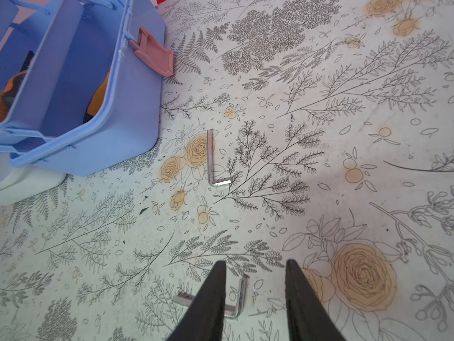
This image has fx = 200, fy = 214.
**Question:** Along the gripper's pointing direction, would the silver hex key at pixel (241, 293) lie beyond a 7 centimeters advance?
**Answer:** no

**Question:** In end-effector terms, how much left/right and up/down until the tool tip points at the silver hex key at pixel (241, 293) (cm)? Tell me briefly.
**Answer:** Slide 0.9 centimeters left and 7.1 centimeters down.

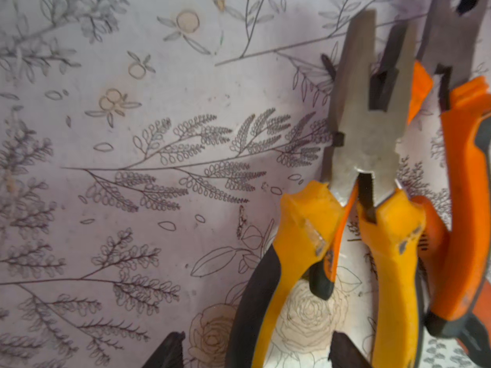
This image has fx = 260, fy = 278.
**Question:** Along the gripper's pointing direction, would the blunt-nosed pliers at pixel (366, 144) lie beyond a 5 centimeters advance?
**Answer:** no

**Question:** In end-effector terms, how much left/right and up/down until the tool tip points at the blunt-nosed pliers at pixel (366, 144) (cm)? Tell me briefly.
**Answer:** Slide 3.8 centimeters right and 6.2 centimeters up.

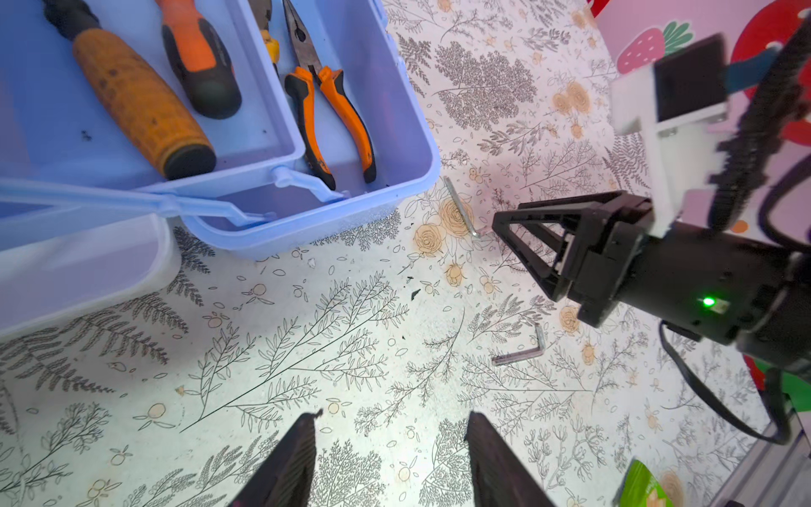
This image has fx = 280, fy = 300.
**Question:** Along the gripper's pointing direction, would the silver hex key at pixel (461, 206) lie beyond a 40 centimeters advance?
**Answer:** no

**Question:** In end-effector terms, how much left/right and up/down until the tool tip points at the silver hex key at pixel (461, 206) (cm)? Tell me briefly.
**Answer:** Slide 7.0 centimeters right and 1.0 centimeters up.

